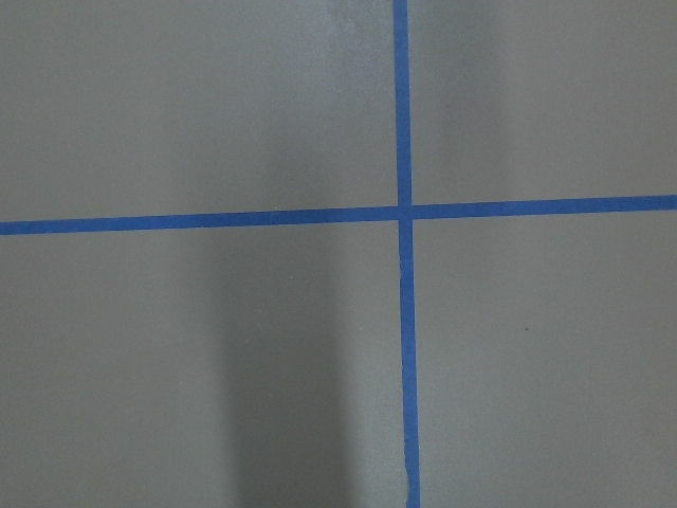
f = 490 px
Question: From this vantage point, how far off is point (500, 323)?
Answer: Somewhere near 0.345m.

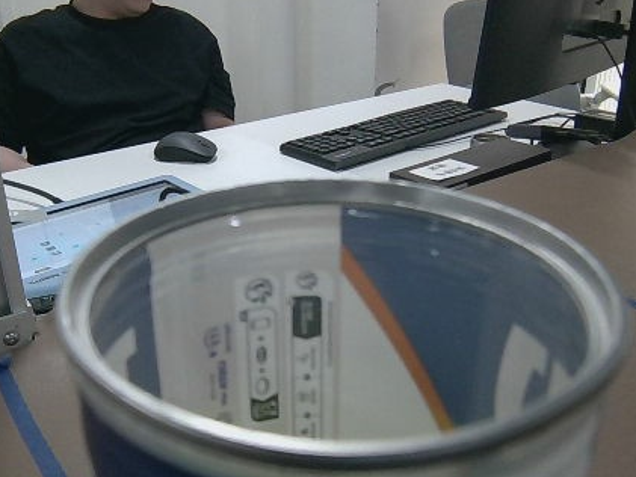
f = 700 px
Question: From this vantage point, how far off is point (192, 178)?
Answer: Somewhere near 1.070m.

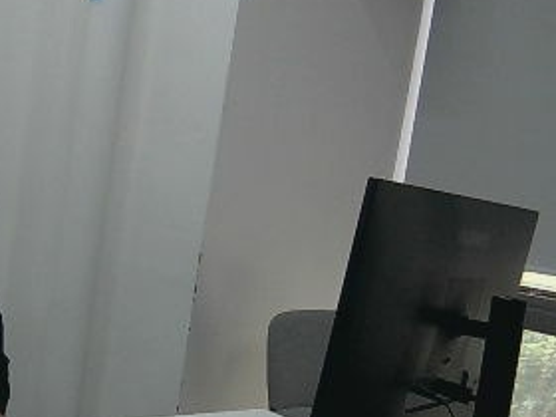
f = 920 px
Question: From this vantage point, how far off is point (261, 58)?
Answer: Somewhere near 2.435m.

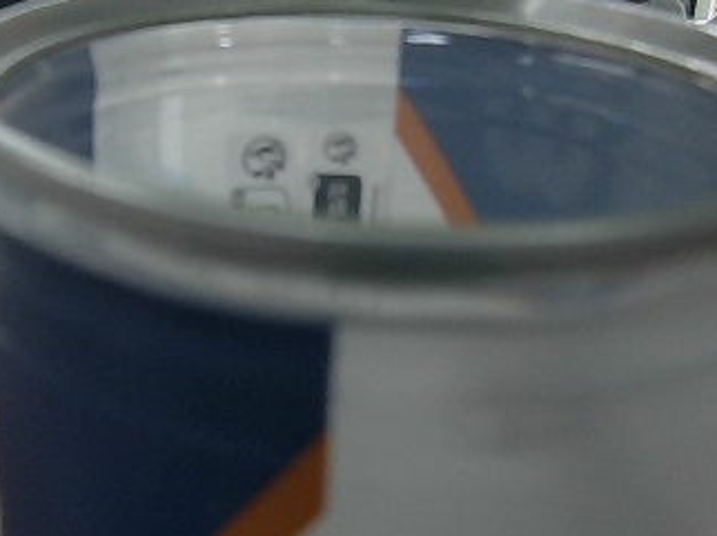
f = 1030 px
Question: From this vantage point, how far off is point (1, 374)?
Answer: Somewhere near 0.155m.

